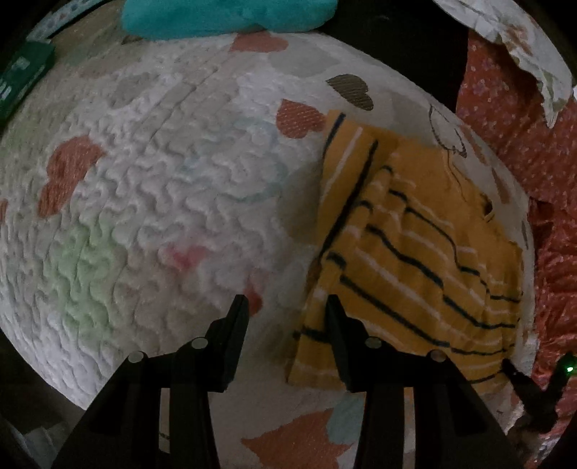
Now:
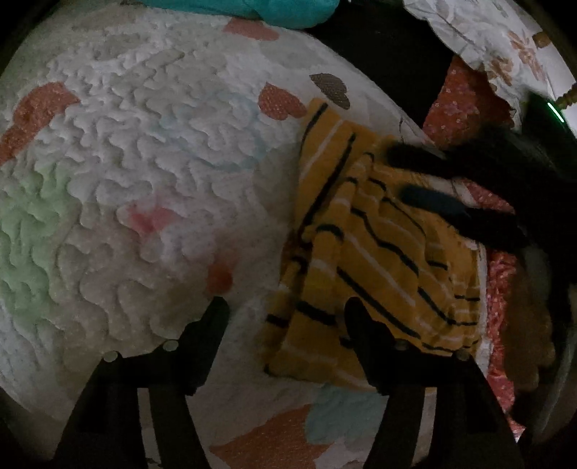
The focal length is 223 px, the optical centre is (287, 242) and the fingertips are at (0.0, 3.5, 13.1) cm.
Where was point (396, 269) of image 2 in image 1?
[417, 283]
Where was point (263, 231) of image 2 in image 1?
[289, 256]
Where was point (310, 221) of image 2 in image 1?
[329, 246]
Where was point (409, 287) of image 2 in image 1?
[432, 300]
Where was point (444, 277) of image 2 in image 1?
[474, 283]
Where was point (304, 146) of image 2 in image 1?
[324, 165]
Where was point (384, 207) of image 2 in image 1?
[406, 218]
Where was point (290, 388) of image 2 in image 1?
[312, 394]
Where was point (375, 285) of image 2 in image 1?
[396, 300]
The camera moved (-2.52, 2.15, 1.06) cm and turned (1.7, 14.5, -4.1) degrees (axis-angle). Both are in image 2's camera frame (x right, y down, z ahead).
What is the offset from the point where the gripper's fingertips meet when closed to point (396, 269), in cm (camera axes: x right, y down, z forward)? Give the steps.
Same point in image 1: (417, 283)
Lens distortion: too large to triangulate
Depth ≈ 15.0 cm
Right of the camera ≈ 8.1 cm
Down from the camera ≈ 2.0 cm
Offset = (right, down, depth) − fingertips = (8.1, 2.0, 15.0) − (0.0, 3.5, 13.1) = (8.1, -1.5, 1.9) cm
Would the fingertips close on that exact spot? no
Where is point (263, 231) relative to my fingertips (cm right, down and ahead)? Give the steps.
Same point in image 1: (289, 256)
Lens distortion: small
With the camera's turn undone = (289, 256) rotated by (-1.7, -14.5, 4.1) degrees = (230, 261)
Parallax in x = 230 − 263 = -33 px
Pixels from centre = 230 − 287 = -57 px
Depth = (focal length × move right − pixels from centre × move ahead) / parallax = (223 × (-2.52) − (-57) × 1.06) / (-33) = (-561.96 − (-60.42)) / (-33) = -501.54 / (-33) = 15.2 cm
Right of the camera = (x − centre x) × depth / focal length = (263 − 287) × 15.2 / 223 = -1.6 cm
Down from the camera = (y − centre y) × depth / focal length = (231 − 242) × 15.2 / 223 = -0.7 cm
Offset = (right, down, depth) − fingertips = (-1.6, -0.7, 15.2) − (0.0, 3.5, 13.1) = (-1.6, -4.2, 2.1) cm
Would the fingertips close on that exact spot? no
